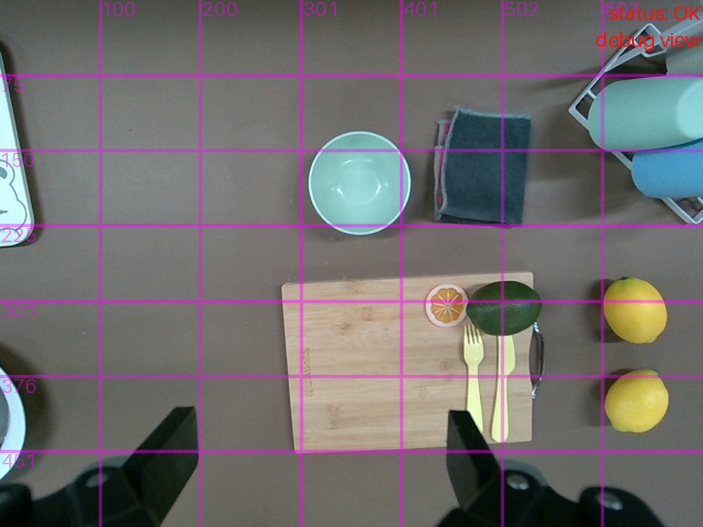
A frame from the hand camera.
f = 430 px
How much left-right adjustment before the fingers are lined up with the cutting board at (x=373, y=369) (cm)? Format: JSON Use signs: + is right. {"right_cm": 4.1}
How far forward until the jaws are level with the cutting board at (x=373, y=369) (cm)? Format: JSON {"estimate_cm": 39.7}
